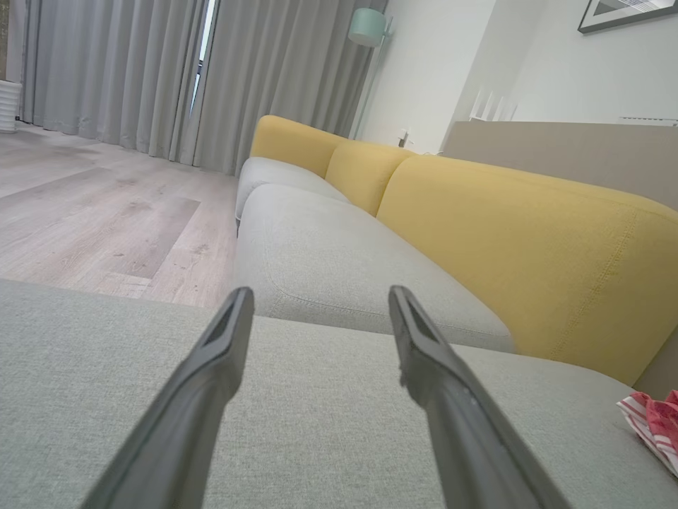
1. Is point <324, 295> more than 100 cm from where the picture was taken? Return JSON.
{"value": false}
2. Is point <15, 370> more than 11 cm from where the picture was taken? Return JSON.
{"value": true}
3. Is point <367, 85> more than 100 cm from where the picture was taken? Return JSON.
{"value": true}
4. Is point <330, 203> more than 98 cm from where the picture was taken? Return JSON.
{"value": true}
5. Is point <190, 102> more than 210 cm from where the picture was taken? Return JSON.
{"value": true}
6. Is point <6, 445> more than 10 cm from where the picture was taken? Return JSON.
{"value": true}
